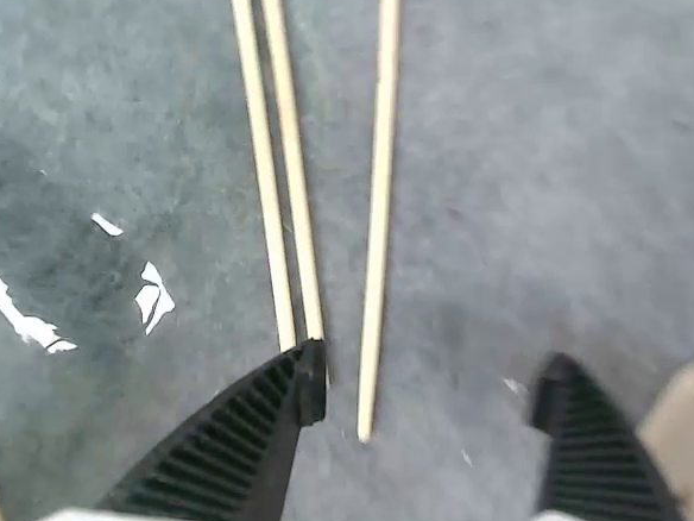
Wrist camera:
Query: So how far away from us is the single chopstick at pixel (x=379, y=198) in this picture? I need it in millimeters.
Result: Looks like 201 millimeters.
Query: What's the range from the camera to the point at (x=259, y=93)? I need it in millimeters.
Result: I'd say 202 millimeters.
Query: What's the distance from my viewpoint to the point at (x=79, y=331)? I need it in millimeters.
Result: It's roughly 200 millimeters from the lens.
Query: Guess how far the point at (x=300, y=515) is from the lens. I need it in millimeters.
Result: Maybe 199 millimeters.
